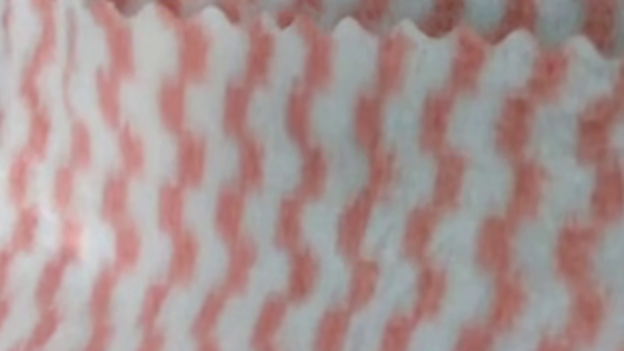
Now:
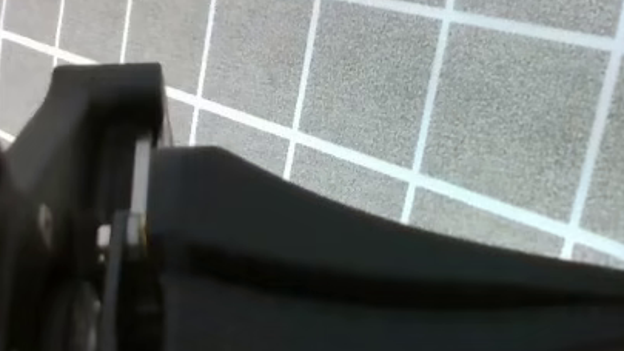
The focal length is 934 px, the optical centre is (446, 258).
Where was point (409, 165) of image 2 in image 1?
out of view
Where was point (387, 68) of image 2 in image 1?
out of view
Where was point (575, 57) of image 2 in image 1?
out of view
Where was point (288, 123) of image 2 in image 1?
out of view
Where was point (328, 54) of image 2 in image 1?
out of view
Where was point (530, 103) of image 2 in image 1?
out of view
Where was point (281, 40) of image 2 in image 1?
out of view
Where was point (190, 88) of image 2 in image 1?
out of view
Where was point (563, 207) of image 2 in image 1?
out of view
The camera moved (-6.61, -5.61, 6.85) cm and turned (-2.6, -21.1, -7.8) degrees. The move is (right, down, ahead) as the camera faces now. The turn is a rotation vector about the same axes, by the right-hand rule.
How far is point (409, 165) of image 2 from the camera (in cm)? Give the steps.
In image 1: out of view, so can't triangulate
Depth by eye: about 22.3 cm
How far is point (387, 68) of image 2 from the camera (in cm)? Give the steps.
In image 1: out of view, so can't triangulate
Depth by eye: about 22.6 cm
